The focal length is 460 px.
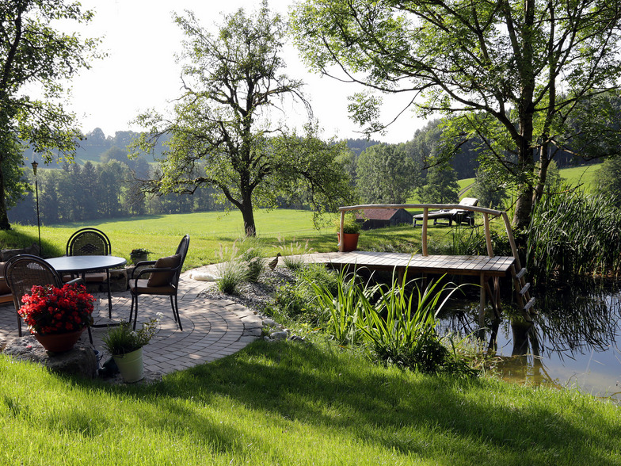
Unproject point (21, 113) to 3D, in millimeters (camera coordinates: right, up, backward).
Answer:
(-7518, 3088, -11677)

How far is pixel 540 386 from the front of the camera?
537 centimetres

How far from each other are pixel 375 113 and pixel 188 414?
11.8 meters

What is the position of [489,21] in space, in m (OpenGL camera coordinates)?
(4.52, 5.34, -12.49)

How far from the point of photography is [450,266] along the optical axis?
871 cm

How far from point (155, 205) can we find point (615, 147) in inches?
2372

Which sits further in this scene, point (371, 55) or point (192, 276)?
point (371, 55)

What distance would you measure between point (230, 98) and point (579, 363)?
17835 millimetres

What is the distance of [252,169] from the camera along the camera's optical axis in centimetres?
2025

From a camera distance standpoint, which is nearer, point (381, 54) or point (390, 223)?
point (381, 54)

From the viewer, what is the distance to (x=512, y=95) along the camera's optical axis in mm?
12849

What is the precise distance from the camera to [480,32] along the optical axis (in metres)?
12.7

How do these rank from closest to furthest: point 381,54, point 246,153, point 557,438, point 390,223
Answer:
point 557,438
point 381,54
point 246,153
point 390,223

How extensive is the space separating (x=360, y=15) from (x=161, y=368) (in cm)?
1190

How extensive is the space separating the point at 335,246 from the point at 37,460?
516 inches

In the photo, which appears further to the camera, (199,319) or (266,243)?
(266,243)

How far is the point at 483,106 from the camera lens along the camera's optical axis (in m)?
13.3

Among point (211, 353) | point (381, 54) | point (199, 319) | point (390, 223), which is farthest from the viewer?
point (390, 223)

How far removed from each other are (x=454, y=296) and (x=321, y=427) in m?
7.72

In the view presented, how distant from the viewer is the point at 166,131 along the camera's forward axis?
1941 centimetres

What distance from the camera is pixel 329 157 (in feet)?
65.5

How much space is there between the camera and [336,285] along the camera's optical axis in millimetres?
8553

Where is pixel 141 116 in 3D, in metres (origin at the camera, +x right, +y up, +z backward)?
(-7.20, 4.89, -19.38)
